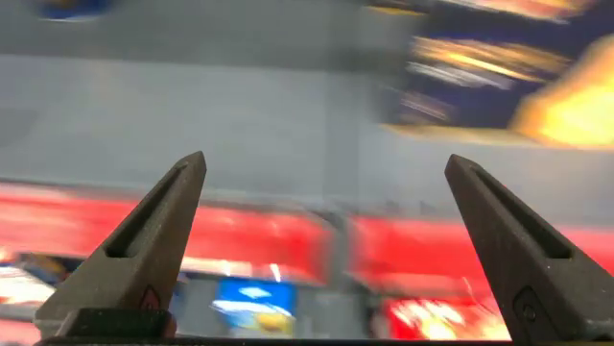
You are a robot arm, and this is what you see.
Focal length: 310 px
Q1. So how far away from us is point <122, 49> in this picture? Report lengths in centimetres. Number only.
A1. 26.7

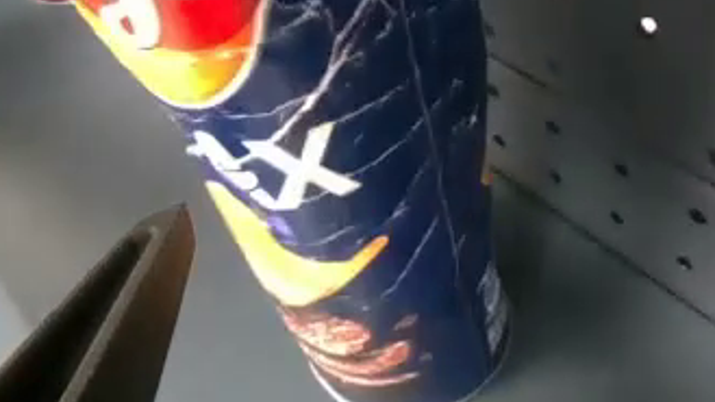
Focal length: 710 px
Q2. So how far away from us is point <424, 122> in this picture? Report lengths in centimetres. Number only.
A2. 12.5

